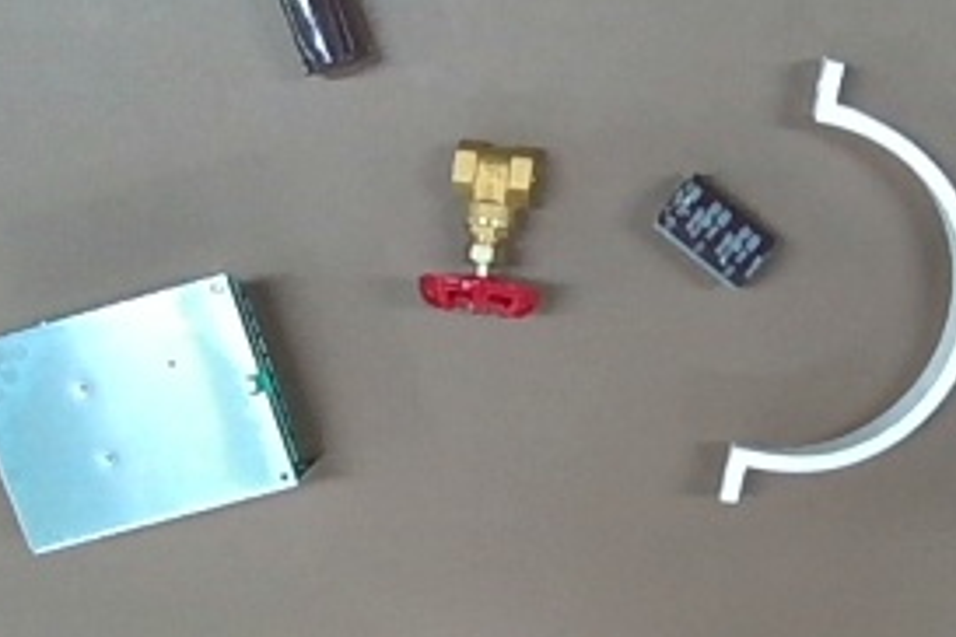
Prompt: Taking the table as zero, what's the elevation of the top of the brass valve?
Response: 2.6 centimeters

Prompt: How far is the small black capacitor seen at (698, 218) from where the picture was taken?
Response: 58.0 centimeters

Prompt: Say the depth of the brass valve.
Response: 57.8 centimeters

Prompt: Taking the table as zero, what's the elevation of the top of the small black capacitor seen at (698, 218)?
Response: 2.4 centimeters

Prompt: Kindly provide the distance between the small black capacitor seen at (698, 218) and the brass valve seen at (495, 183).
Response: 8.8 centimeters

